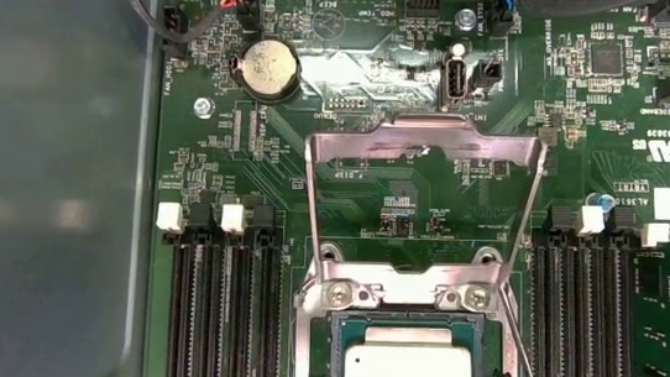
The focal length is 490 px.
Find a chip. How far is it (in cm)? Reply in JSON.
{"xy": [605, 55], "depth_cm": 17.9}
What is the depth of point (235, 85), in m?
0.178
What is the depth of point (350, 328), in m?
0.164
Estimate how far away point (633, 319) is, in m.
0.163
